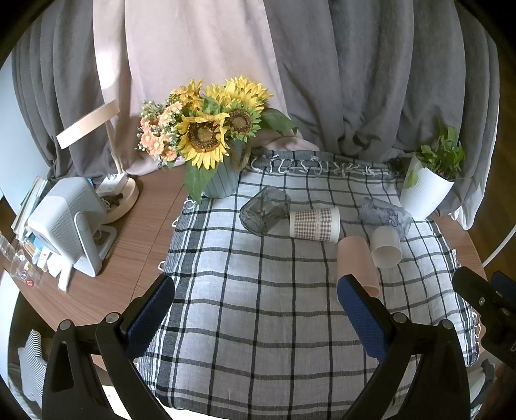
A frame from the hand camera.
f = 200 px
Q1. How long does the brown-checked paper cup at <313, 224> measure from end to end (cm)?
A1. Approx. 9 cm.

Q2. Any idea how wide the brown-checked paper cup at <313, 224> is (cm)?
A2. Approx. 6 cm.

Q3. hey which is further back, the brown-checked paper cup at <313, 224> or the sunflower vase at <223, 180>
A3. The sunflower vase.

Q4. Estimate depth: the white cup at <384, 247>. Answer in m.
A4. Approx. 0.30 m.

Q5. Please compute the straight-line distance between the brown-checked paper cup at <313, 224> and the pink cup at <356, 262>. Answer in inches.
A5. Approx. 4 in.

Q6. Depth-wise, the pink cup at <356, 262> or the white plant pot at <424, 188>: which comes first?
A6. The pink cup.

